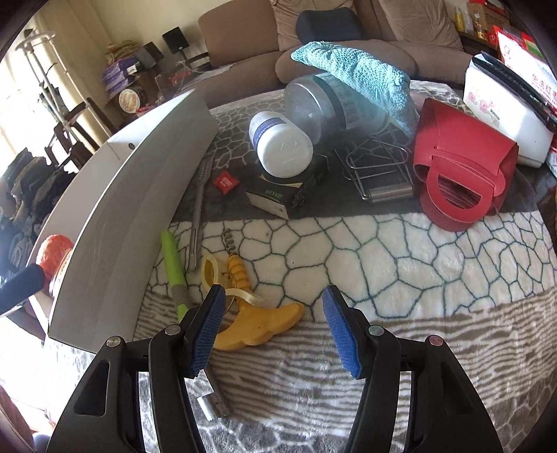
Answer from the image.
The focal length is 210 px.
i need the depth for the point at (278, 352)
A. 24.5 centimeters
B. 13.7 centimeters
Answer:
B.
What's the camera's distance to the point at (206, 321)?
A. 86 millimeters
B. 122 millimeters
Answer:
A.
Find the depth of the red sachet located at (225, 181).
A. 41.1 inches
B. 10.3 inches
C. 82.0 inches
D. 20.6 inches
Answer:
B.
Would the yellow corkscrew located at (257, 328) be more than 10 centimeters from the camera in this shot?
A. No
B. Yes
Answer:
B.
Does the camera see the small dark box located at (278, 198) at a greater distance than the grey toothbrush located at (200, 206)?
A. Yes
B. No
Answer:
B.
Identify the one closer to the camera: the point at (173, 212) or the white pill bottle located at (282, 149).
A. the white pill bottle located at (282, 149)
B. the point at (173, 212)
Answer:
A.
